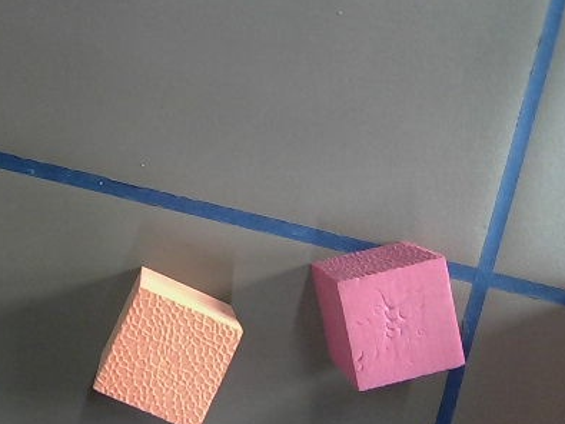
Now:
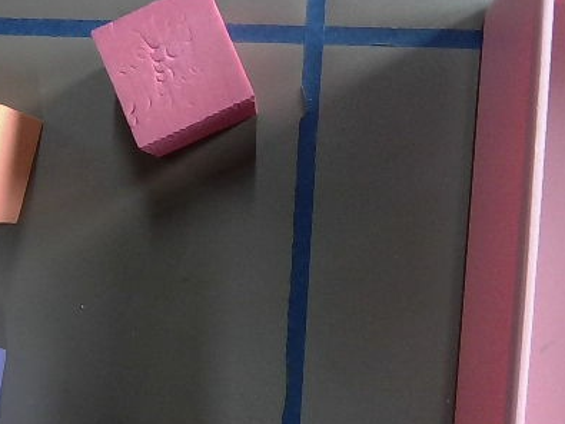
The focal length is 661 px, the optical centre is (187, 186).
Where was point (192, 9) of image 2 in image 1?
[429, 281]
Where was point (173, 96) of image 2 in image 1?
[397, 352]
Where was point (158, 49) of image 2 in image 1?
[392, 309]
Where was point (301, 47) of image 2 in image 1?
[469, 286]
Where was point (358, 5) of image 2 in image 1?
[524, 260]
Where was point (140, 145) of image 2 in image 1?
[362, 388]
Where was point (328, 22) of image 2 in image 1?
[496, 269]
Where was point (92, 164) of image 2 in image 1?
[269, 353]
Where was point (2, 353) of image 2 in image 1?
out of view
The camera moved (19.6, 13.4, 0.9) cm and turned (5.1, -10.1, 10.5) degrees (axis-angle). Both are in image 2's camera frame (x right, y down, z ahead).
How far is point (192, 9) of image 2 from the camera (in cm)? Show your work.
Same point in image 1: (429, 281)
Lens distortion: small
Without the rotation = (429, 281) rotated by (-5.1, 10.1, -10.5) degrees = (597, 291)
Parallax in x = 597 − 192 = 405 px
Pixels from centre = 597 − 187 = 410 px
Depth = (focal length × move right − pixels from centre × move ahead) / parallax = (661 × 19.6 − 410 × 0.9) / 405 = (12955.6 − 369) / 405 = 12586.6 / 405 = 31.1 cm
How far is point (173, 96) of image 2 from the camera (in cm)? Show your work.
Same point in image 1: (397, 352)
Lens distortion: small
Without the rotation = (397, 352) rotated by (-5.1, 10.1, -10.5) degrees = (578, 375)
Parallax in x = 578 − 173 = 405 px
Pixels from centre = 578 − 187 = 391 px
Depth = (focal length × move right − pixels from centre × move ahead) / parallax = (661 × 19.6 − 391 × 0.9) / 405 = (12955.6 − 351.9) / 405 = 12603.7 / 405 = 31.1 cm
